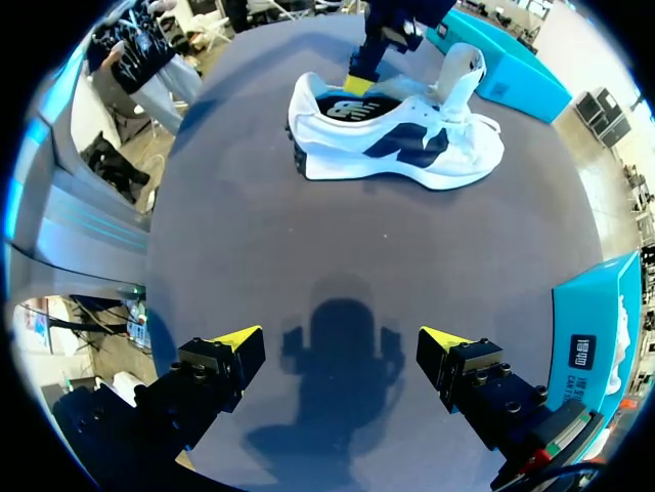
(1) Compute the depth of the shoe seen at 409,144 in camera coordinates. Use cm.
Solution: 19.3 cm
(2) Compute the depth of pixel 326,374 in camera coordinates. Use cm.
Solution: 21.0 cm
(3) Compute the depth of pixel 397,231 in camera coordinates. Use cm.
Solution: 24.3 cm
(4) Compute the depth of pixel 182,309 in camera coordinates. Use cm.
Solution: 22.4 cm
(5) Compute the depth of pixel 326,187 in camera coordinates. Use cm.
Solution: 25.6 cm
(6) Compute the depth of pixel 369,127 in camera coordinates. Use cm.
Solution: 17.6 cm
